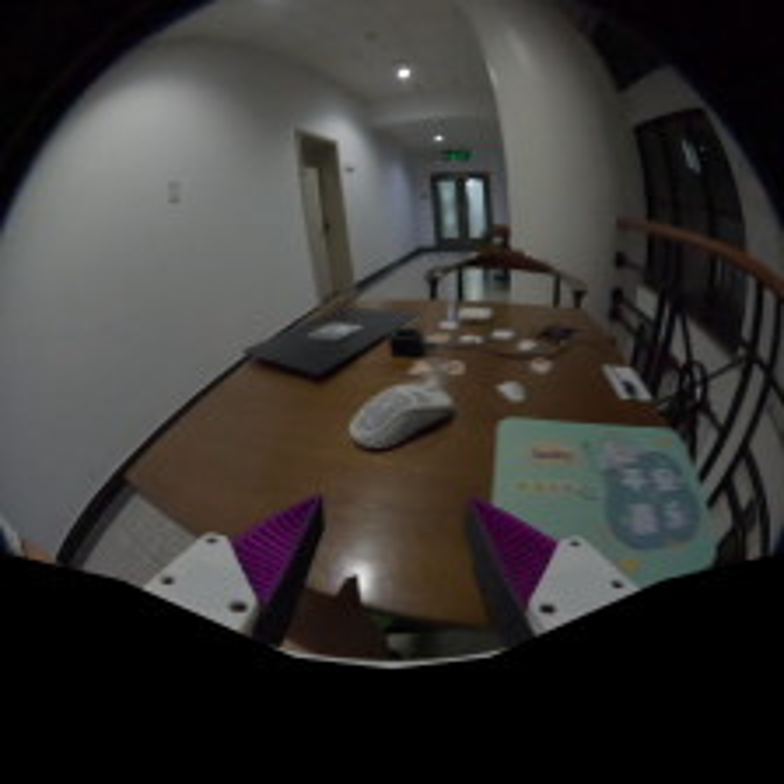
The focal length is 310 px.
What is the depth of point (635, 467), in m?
0.237
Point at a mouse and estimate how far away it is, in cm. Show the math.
Location: (400, 411)
Opposite edges: (352, 437), (440, 393)
Span in the image = sqrt((440 - 352)**2 + (437 - 393)**2) = 98 px
Actual span ~ 10.9 cm
Distance from the camera = focal length * actual span / span in the image = 310 * 10.9 / 98 = 34.5 cm
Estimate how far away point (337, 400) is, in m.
0.404
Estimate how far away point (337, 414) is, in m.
0.377
